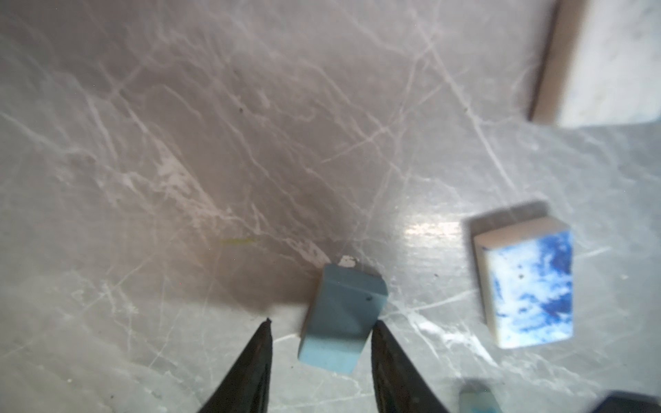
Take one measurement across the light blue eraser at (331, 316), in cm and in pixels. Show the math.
Real size ≈ 2.5 cm
Edges: (309, 309), (370, 329)
Apparent size = √((370 − 309)² + (329 − 309)²) = 64 px
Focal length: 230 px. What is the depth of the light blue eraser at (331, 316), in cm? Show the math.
Distance = focal length × real size ÷ apparent size = 230 × 2.5 ÷ 64 = 9.0 cm
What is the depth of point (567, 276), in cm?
7.4
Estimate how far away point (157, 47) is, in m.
0.07
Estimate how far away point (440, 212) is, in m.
0.08
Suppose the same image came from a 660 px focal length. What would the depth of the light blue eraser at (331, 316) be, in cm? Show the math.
Distance = focal length × real size ÷ apparent size = 660 × 2.5 ÷ 64 = 25.8 cm
